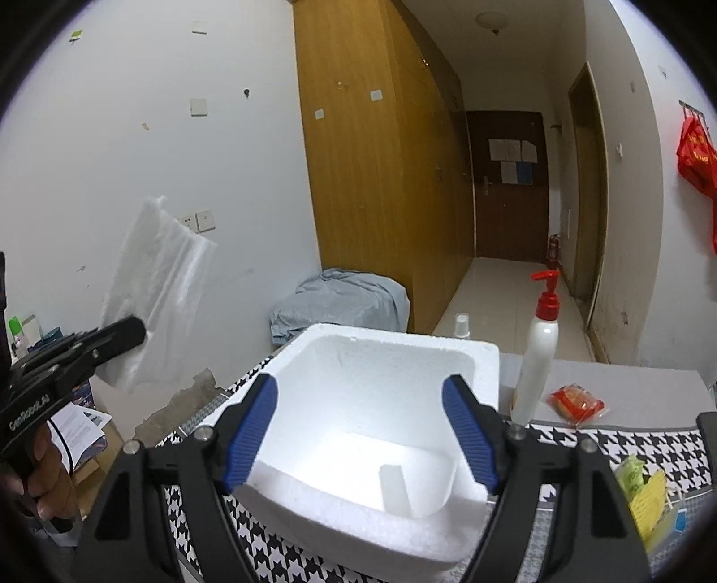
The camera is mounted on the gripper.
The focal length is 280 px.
### does the red snack packet at (576,402) sit closer to the lens than the spot at (473,151) does
yes

### What's the camera depth reading for the blue-grey cloth at (341,301)?
about 52.3 inches

### What is the Euclidean distance between the spot at (416,293) and the white foam box at (381,354)?
about 52.4 inches

### Would you say the spot at (268,178) or the white foam box at (381,354) is farther from the camera?
the spot at (268,178)

### Distance of the spot at (262,485) from the lens?
about 4.5 inches

### Which object, the spot at (416,293) or the spot at (269,242), has more distance to the camera?
the spot at (416,293)

### Does the spot at (236,218) or the spot at (303,410) sit farther from the camera?
the spot at (236,218)

